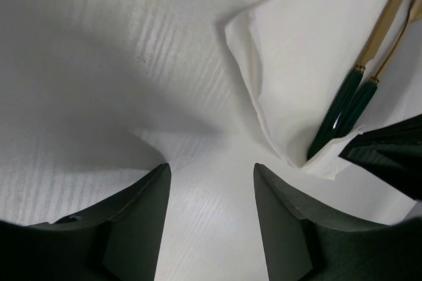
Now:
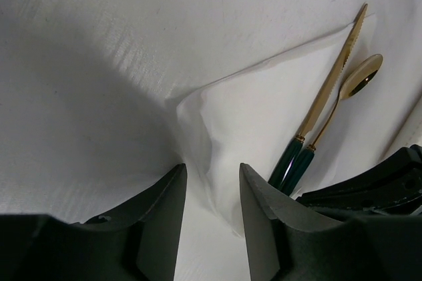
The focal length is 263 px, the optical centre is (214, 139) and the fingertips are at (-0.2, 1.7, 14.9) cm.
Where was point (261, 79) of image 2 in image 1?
out of view
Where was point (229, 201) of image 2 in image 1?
[283, 136]
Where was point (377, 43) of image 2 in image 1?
out of view
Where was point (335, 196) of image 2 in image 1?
[403, 132]
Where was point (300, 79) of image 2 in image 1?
out of view
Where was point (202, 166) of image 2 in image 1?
[254, 90]
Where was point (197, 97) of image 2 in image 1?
[245, 15]
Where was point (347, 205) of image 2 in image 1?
[418, 140]
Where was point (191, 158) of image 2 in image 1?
[241, 82]
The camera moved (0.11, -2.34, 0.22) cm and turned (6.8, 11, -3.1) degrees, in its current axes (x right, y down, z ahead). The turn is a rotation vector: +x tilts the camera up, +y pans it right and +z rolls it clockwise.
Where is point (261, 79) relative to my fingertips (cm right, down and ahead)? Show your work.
Same point in image 1: out of view, so can't triangulate
Depth by eye ≈ 15.8 cm
Right of the camera = (x - centre x) × depth / focal length = (261 - 214) × 15.8 / 263 = 2.8 cm
Down from the camera = (y - centre y) × depth / focal length = (79 - 139) × 15.8 / 263 = -3.6 cm
Offset = (right, down, depth) - fingertips = (2.8, -3.6, 15.8) - (-0.2, 1.7, 14.9) = (3.0, -5.3, 0.9) cm
Between the fingers? no
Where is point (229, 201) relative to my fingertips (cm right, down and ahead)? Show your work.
Same point in image 1: (283, 136)
Lens distortion: small
Corrected for the turn = (283, 136) rotated by (-6.8, -11, 3.1) degrees = (230, 169)
Parallax in y = 169 - 201 = -32 px
Pixels from centre = 169 - 139 = 30 px
Depth = (focal length × move down - pixels from centre × move ahead) / parallax = (263 × (-2.34) - 30 × 0.22) / (-32) = (-615.42 - 6.6) / (-32) = -622.02 / (-32) = 19.4 cm
Right of the camera = (x - centre x) × depth / focal length = (229 - 214) × 19.4 / 263 = 1.1 cm
Down from the camera = (y - centre y) × depth / focal length = (201 - 139) × 19.4 / 263 = 4.6 cm
Offset = (right, down, depth) - fingertips = (1.1, 4.6, 19.4) - (-0.2, 1.7, 14.9) = (1.3, 2.9, 4.5) cm
Between the fingers? no
